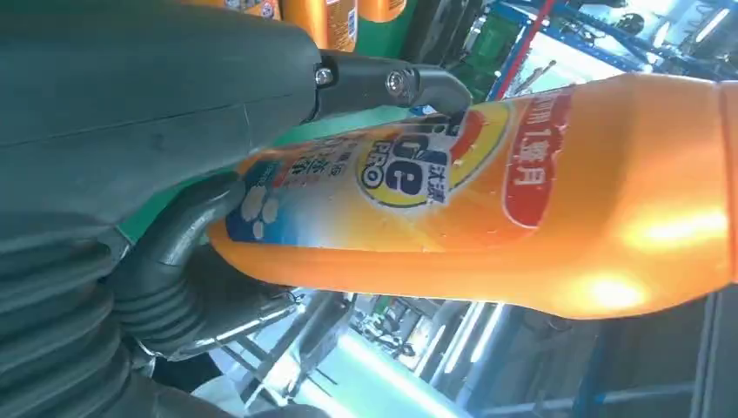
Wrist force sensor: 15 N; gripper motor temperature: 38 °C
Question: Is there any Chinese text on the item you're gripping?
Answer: Yes, there are Chinese characters on its label.

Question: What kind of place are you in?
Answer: A bright industrial-looking indoor space

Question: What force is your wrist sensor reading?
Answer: My wrist force sensor is reading 15 N.

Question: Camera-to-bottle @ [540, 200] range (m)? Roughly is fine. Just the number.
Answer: 0.12

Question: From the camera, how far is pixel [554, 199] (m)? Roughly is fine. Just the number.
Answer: 0.12

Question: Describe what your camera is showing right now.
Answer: A dark robotic hand is holding an orange bottle with a colorful label, with more orange containers and a bright, cluttered indoor space behind it.

